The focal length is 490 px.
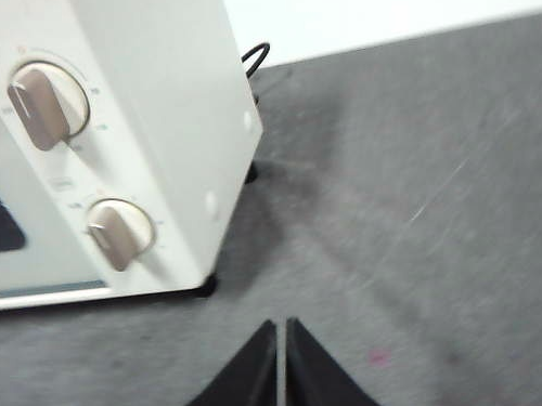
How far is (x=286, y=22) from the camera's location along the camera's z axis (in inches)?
26.53

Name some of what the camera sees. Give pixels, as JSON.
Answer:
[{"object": "black cable", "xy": [261, 57]}]

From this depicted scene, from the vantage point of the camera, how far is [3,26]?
0.704 ft

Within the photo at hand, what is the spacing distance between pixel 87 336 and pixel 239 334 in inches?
4.28

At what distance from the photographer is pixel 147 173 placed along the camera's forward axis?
0.249 metres

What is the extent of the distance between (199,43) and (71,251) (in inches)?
6.19

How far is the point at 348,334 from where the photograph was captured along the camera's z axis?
10.47 inches

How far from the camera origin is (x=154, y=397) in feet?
0.875

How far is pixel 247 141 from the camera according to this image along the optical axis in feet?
1.313

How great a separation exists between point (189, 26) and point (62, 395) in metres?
0.239

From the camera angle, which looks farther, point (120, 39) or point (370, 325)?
point (370, 325)

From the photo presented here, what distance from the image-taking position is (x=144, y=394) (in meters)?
0.270

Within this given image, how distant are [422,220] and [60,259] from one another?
0.233 meters

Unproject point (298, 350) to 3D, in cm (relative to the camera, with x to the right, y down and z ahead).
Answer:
(0.6, 3.1, 10.1)

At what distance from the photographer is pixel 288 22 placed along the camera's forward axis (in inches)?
26.50

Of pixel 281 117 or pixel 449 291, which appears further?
pixel 281 117

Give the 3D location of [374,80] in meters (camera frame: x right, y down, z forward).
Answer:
(0.117, -0.138, 0.556)

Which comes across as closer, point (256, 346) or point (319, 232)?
point (256, 346)
